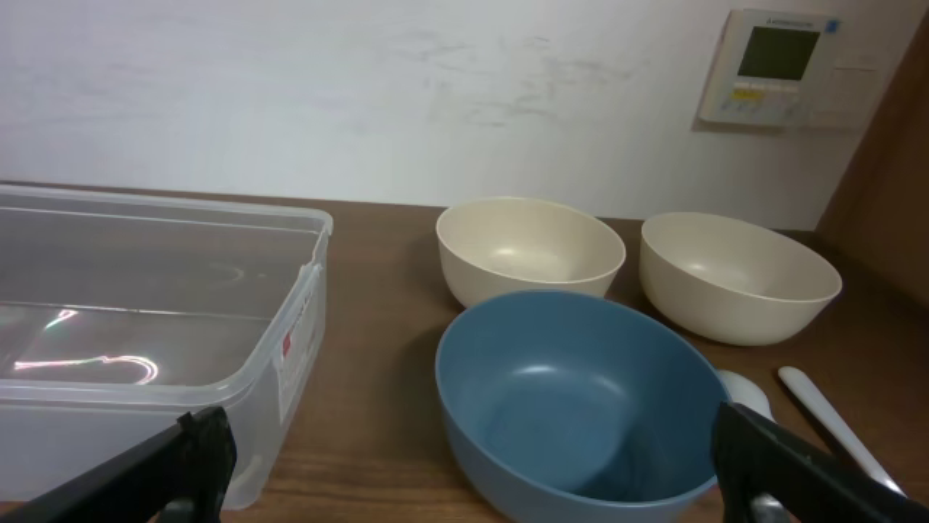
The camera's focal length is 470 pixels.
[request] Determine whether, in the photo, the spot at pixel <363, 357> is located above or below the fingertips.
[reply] above
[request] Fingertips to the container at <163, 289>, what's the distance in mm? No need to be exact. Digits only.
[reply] 363
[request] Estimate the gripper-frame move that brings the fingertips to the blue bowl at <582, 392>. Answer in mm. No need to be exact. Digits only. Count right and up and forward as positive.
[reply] [85, -151, 191]
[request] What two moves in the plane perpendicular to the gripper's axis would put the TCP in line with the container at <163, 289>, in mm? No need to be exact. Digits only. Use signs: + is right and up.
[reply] [-237, -104]
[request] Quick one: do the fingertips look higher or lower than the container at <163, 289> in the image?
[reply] lower
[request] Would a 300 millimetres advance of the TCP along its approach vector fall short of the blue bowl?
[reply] nope
